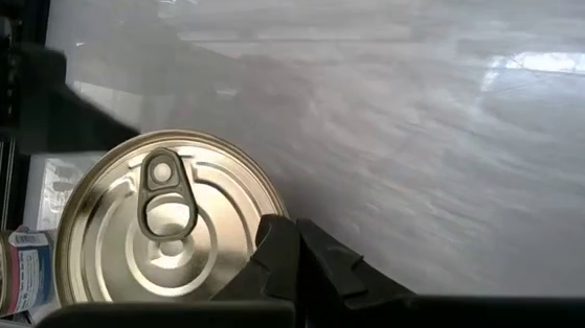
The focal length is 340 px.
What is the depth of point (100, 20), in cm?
29.6
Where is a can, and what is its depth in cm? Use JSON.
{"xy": [169, 203], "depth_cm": 12.4}
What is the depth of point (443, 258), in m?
0.11
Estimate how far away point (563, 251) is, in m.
0.09
